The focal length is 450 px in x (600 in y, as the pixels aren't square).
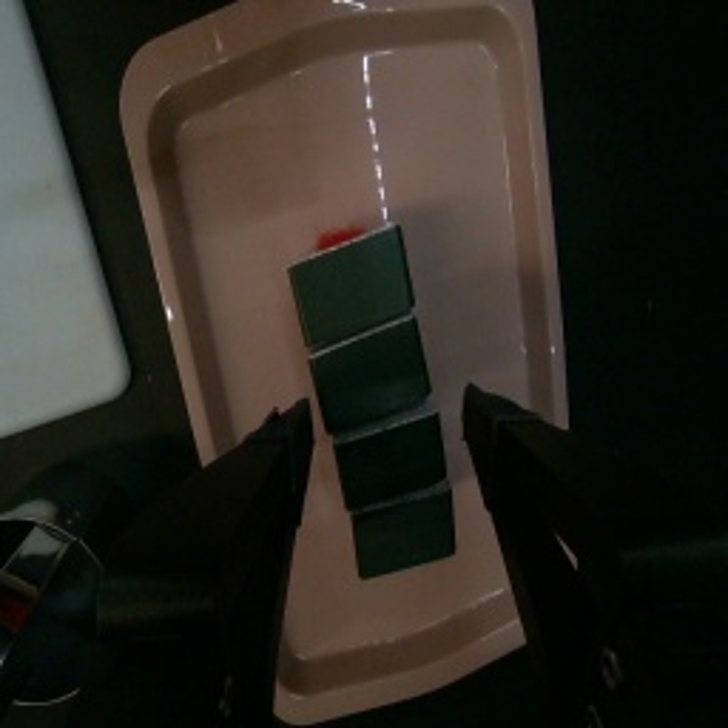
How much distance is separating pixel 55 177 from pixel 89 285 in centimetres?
3.1

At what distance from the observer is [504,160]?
187mm

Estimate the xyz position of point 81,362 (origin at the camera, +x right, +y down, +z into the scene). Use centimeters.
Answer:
(-11.4, -0.1, 17.5)

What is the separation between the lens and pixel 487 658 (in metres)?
0.217

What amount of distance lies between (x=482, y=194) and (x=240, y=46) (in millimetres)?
104

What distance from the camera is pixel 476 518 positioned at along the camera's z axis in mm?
214

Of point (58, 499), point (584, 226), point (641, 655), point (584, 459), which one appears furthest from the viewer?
point (584, 226)

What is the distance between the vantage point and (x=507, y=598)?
0.726 ft

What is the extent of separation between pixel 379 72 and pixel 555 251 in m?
0.092

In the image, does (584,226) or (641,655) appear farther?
(584,226)

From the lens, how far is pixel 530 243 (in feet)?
0.620

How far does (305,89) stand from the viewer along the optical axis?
0.171 m

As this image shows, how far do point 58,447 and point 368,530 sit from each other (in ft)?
0.423

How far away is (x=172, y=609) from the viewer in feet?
0.227

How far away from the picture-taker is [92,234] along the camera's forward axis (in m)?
0.170

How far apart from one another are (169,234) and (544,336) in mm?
158

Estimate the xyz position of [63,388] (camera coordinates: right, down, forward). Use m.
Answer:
(-0.121, 0.007, 0.176)

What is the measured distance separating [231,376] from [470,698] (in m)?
0.175

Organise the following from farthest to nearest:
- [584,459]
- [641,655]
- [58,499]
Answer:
[58,499]
[584,459]
[641,655]

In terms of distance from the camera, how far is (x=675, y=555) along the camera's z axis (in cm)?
7.1

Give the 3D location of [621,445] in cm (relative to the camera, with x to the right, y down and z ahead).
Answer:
(12.7, 3.0, 22.0)

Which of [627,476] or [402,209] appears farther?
[402,209]

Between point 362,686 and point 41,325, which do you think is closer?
point 41,325
